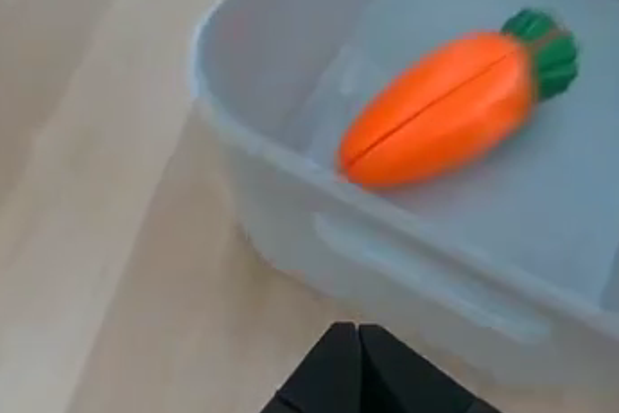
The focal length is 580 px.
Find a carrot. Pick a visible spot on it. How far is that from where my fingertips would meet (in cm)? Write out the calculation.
Where the fingertips would meet: pixel (363, 355), depth ≈ 11.0 cm
Carrot: pixel (467, 94), depth ≈ 18.5 cm
Forward = object depth - fingertip depth = 18.5 - 11.0 = 7.5 cm
Right of the fingertips ≈ 4.0 cm
Down from the fingertips ≈ -7.0 cm
Straight-line distance = √(forward² + right² + down²) = √(7.5² + 4.0² + (-7.0)²) = 11.0 cm
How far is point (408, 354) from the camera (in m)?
0.09
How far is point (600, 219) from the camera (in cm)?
20.6
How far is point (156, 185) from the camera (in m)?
0.20
